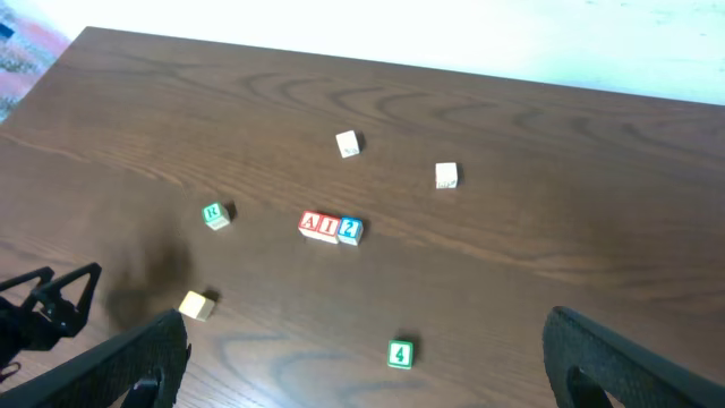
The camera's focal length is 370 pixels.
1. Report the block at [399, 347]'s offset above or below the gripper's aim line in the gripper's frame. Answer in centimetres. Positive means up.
-28.7
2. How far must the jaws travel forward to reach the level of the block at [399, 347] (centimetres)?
27.4
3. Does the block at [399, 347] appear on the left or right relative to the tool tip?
right
